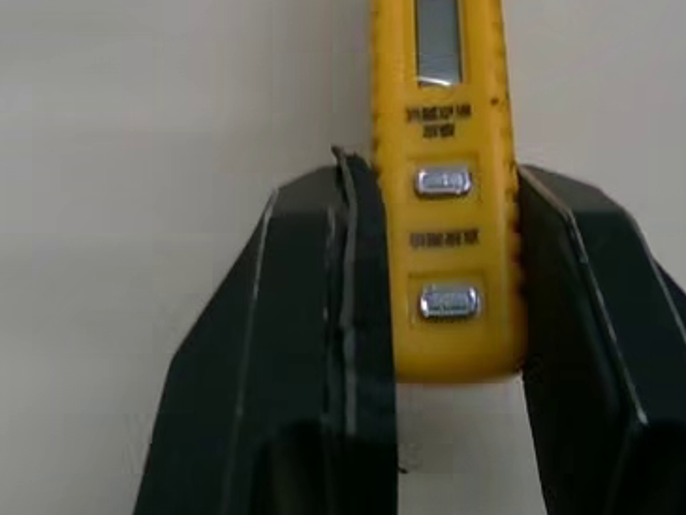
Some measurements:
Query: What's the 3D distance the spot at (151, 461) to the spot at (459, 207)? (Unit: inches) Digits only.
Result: 1.8
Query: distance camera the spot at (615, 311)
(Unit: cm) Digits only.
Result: 6.4
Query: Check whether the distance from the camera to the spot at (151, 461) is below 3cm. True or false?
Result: False.
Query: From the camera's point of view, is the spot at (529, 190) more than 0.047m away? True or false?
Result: True.
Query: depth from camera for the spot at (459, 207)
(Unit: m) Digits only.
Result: 0.088
